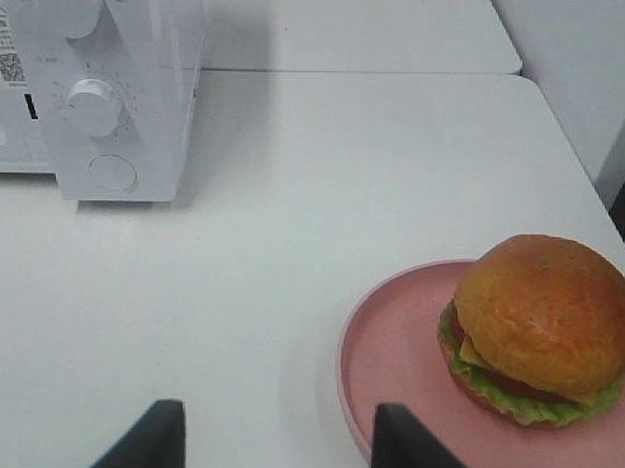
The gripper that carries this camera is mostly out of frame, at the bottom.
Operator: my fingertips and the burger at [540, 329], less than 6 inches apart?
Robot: No.
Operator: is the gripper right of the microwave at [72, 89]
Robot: Yes.
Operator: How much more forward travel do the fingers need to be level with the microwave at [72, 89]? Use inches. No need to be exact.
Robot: 14 inches.
